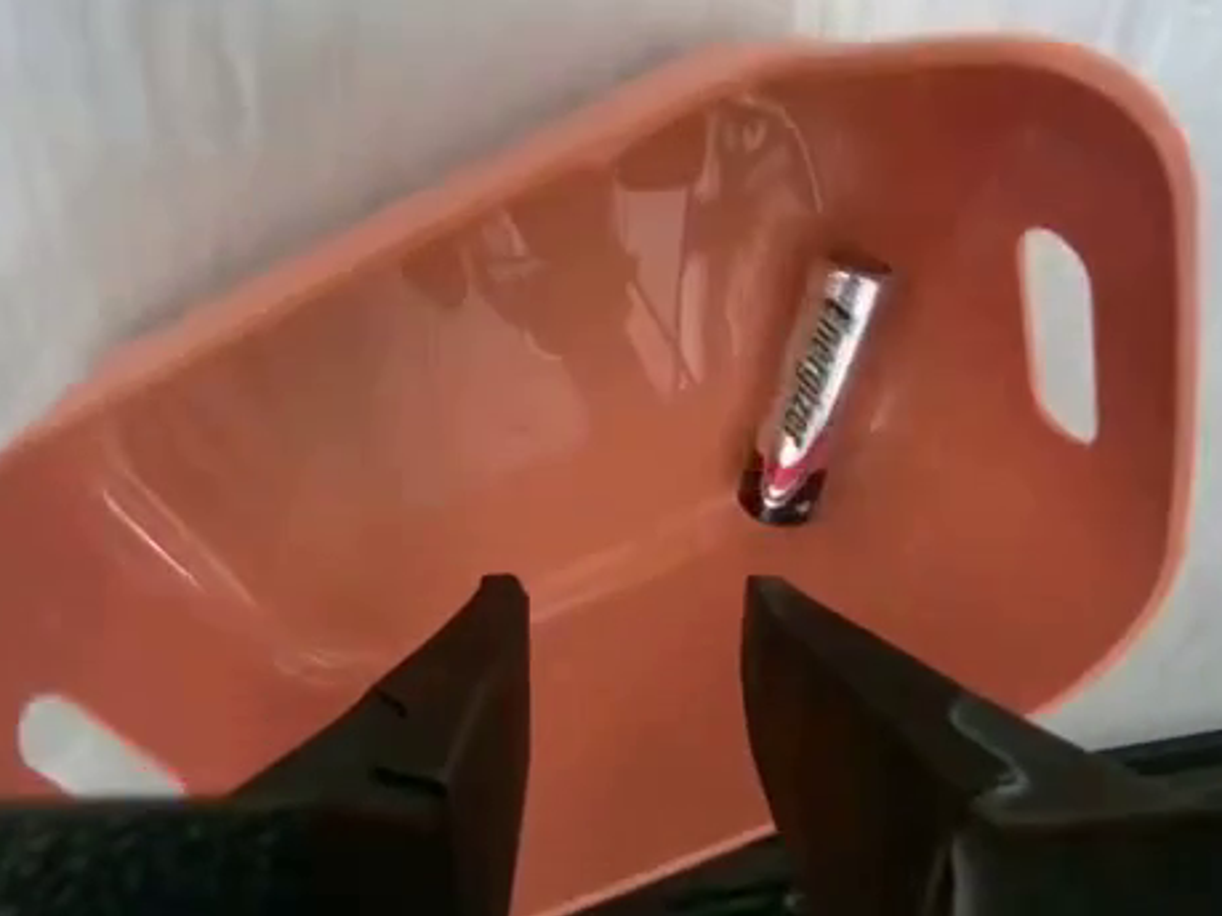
**Question:** How wide do my fingers need to spread to hold the black-and-copper Duracell battery at (x=781, y=480) (mm)?
**Answer:** ~12 mm

